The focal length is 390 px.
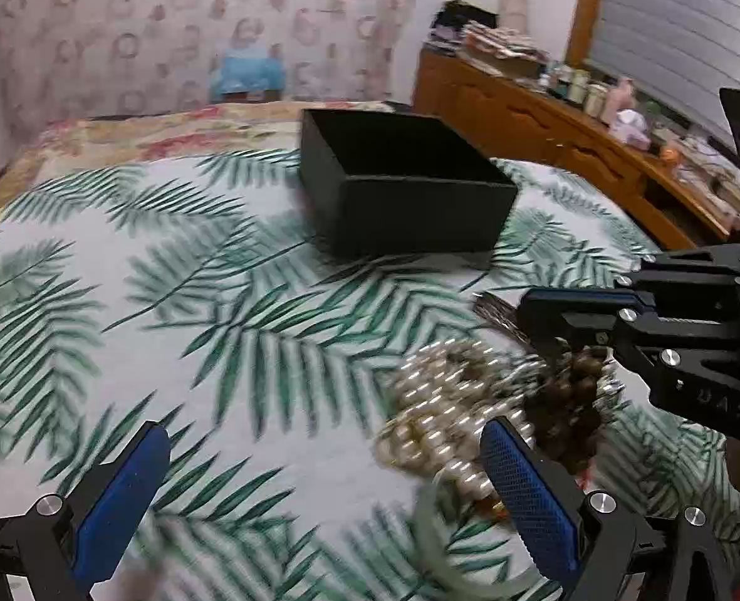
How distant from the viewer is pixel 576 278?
28.2 centimetres

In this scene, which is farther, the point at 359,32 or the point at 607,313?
the point at 359,32

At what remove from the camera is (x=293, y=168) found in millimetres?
319

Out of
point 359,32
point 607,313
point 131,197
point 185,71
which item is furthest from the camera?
point 359,32

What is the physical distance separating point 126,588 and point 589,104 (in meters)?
1.953

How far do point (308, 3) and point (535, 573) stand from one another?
223.9cm

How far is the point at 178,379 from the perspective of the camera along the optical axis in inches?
6.30

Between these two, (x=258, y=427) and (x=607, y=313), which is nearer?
(x=607, y=313)

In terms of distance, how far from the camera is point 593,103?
1348 mm

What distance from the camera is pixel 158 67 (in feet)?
4.856

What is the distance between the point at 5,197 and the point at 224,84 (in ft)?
4.479

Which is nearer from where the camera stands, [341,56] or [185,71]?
[185,71]

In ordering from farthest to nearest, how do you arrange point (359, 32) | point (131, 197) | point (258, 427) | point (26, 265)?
point (359, 32), point (131, 197), point (26, 265), point (258, 427)

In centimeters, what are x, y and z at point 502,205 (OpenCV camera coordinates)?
(9.1, -6.4, 24.7)

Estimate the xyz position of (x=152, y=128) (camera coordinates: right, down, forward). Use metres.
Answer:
(-0.716, -0.597, 1.061)

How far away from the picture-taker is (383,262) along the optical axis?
24.6 centimetres

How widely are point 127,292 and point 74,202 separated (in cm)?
14.2

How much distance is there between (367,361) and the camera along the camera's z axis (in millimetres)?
188

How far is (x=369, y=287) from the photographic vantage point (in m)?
0.227

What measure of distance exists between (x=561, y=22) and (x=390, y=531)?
2.281 m

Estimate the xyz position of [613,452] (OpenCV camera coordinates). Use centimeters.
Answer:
(14.0, 8.2, 17.3)

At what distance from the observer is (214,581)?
103 millimetres

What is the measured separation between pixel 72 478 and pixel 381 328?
17.0 cm
